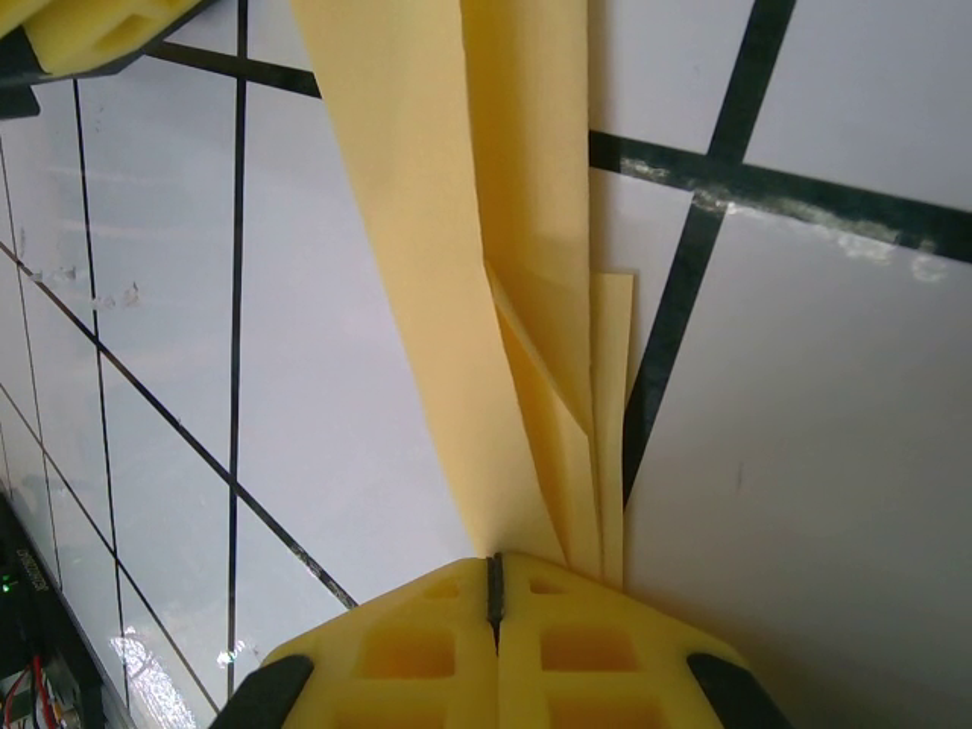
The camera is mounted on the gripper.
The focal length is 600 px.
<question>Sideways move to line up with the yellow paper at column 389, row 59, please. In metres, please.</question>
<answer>left by 0.015</answer>
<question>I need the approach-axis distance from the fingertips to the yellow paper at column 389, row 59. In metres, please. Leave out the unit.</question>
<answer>0.023</answer>
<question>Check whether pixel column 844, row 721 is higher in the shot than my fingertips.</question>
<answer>no</answer>
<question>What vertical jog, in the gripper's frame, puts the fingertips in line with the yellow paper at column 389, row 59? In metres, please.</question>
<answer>up by 0.074</answer>
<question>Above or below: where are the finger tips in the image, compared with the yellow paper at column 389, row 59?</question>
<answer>below</answer>
